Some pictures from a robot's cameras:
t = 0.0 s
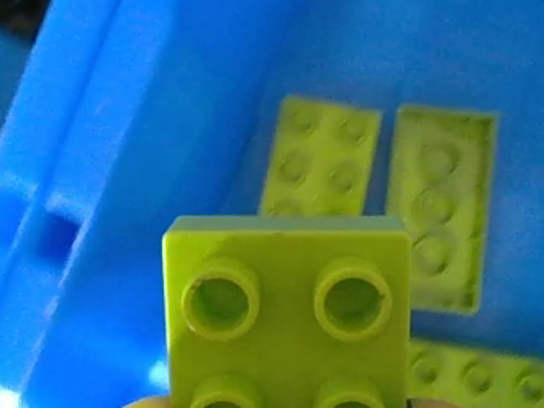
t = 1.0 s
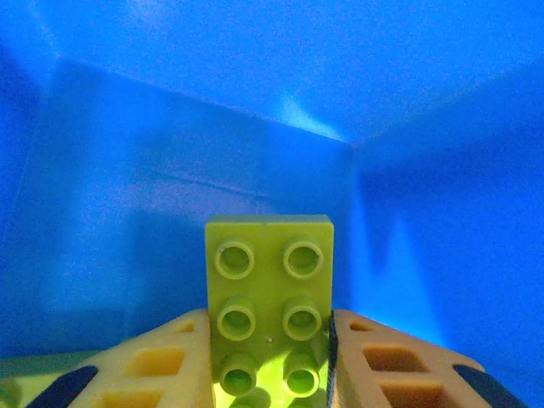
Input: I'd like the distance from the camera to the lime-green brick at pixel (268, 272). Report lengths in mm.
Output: 82
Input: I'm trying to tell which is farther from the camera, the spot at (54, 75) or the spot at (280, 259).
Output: spot at (54, 75)
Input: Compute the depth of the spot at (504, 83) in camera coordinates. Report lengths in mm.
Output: 91
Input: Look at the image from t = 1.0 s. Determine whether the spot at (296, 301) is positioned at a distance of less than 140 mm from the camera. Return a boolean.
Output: True
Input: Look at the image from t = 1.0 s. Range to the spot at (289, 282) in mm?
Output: 82
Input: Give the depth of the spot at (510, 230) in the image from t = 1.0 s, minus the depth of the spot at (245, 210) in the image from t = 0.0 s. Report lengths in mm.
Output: -131
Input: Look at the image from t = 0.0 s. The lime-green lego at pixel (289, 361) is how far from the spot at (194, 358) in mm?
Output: 12
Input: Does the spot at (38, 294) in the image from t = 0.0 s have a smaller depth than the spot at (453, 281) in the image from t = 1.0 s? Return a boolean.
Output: False
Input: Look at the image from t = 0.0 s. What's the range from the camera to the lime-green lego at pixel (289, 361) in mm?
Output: 81
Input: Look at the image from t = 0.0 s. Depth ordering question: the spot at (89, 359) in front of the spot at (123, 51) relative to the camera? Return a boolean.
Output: False
